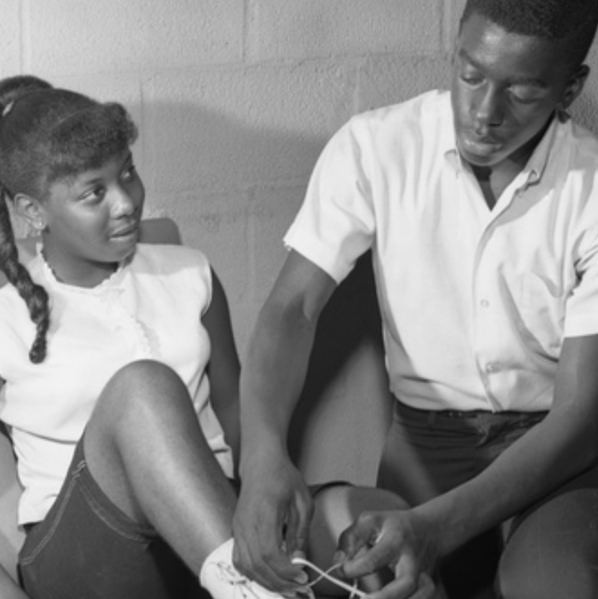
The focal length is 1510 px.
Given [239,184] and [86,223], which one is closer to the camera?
[86,223]

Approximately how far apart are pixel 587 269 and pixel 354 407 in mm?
580

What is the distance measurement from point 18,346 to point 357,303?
2.38 ft

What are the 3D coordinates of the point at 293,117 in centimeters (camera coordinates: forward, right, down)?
(258, -1, -31)

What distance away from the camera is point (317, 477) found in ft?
8.38

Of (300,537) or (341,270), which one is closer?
(300,537)

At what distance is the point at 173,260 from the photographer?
2.21 metres

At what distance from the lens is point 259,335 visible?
2.12 meters

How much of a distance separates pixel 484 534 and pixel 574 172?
539mm

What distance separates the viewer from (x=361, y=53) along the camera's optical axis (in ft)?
8.65

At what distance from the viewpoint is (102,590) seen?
196 centimetres

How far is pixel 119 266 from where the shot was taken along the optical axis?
2.16m

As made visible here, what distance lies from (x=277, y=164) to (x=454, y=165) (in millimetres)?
474

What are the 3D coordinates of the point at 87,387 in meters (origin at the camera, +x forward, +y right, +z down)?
(2.06, -0.29, 0.12)

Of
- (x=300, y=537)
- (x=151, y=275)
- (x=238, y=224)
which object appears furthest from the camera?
(x=238, y=224)

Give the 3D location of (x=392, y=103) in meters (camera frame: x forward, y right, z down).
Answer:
(2.71, 0.17, -0.35)

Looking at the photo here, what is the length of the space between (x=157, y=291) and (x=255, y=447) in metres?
0.33

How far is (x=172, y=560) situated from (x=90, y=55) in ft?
2.68

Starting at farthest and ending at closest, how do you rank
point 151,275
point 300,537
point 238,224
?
point 238,224, point 151,275, point 300,537

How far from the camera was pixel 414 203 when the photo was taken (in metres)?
2.20

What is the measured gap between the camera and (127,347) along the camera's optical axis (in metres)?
2.10

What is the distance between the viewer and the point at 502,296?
218cm
